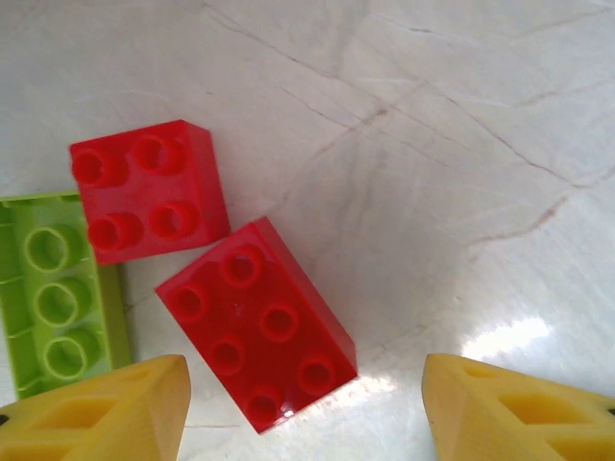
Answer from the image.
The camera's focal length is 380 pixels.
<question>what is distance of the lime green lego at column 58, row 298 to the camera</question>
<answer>The picture puts the lime green lego at column 58, row 298 at a depth of 10.9 cm.</answer>
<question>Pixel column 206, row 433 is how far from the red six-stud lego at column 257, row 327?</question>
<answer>The real-world distance between the red six-stud lego at column 257, row 327 and pixel column 206, row 433 is approximately 5.8 cm.</answer>
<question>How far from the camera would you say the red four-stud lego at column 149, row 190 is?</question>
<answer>The red four-stud lego at column 149, row 190 sits 9.3 cm from the camera.</answer>
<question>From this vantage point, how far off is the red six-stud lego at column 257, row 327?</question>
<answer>From the lens, the red six-stud lego at column 257, row 327 is about 8.9 cm away.</answer>
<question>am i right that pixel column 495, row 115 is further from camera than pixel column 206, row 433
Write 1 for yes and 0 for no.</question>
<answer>0</answer>
